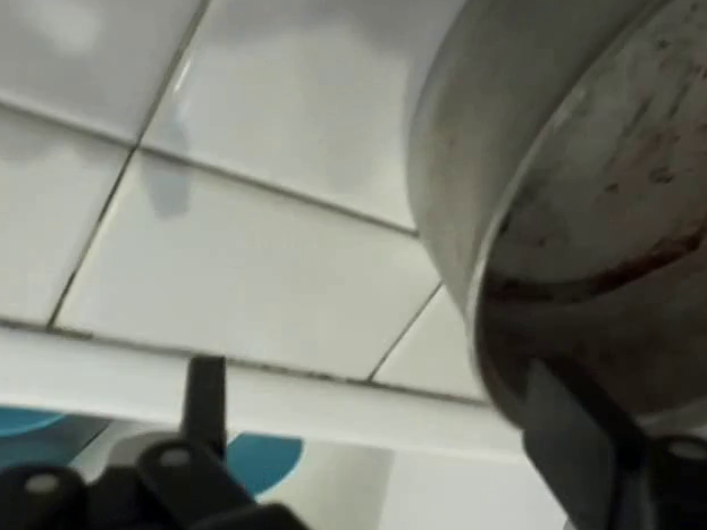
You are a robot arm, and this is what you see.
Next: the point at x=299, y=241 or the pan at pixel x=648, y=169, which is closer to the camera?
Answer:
The closer one is the point at x=299, y=241.
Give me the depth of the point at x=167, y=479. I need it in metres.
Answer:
Its depth is about 0.113 m.
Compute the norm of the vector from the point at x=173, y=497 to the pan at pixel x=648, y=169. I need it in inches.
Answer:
roughly 8.1 in
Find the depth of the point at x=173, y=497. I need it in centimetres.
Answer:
Around 10.9 cm.
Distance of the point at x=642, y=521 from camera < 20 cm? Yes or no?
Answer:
yes
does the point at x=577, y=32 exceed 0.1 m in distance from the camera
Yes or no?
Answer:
yes
